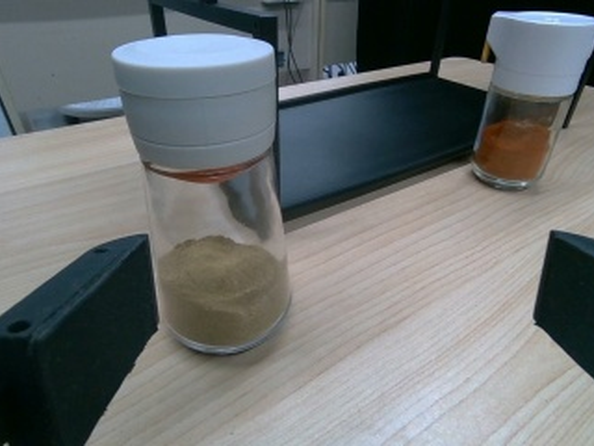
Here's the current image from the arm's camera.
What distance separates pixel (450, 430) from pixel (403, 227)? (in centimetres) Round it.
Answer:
About 16 centimetres
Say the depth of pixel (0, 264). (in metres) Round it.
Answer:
About 0.28 metres
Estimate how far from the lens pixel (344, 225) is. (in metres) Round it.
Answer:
About 0.32 metres
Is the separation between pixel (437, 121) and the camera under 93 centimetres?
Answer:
Yes
